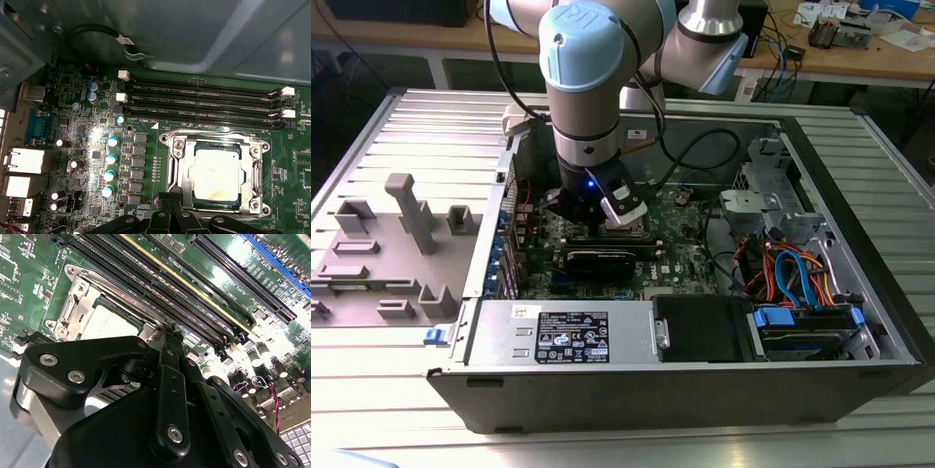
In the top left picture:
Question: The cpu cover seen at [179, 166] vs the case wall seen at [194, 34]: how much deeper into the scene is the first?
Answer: 3.3 centimetres.

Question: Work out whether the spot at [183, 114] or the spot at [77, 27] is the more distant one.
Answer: The spot at [183, 114].

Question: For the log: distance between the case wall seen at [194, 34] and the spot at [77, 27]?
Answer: 7.8 centimetres.

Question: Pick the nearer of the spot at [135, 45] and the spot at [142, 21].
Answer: The spot at [142, 21].

